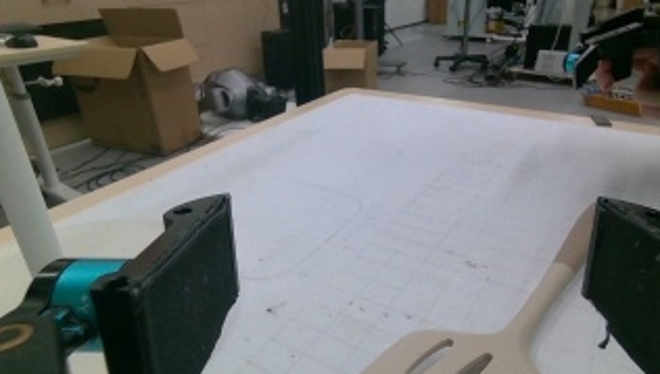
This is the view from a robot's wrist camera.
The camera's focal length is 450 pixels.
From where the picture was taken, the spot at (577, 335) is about 25.5 cm away.
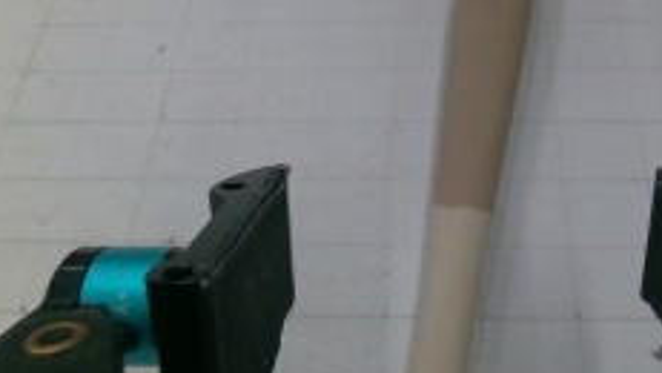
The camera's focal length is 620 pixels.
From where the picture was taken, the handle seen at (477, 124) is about 16.2 cm away.
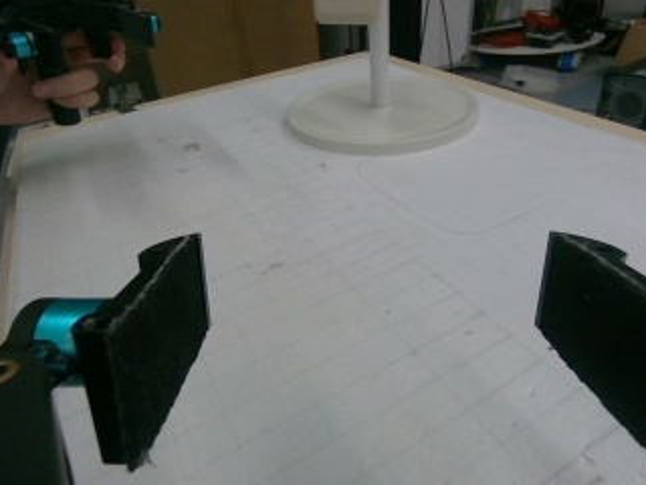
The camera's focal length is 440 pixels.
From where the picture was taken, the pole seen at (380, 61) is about 45.1 cm away.
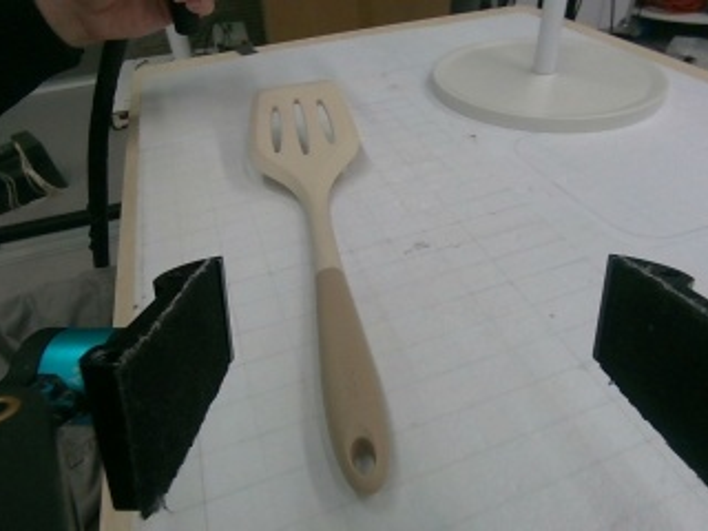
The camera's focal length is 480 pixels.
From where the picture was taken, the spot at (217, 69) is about 55.1 cm away.
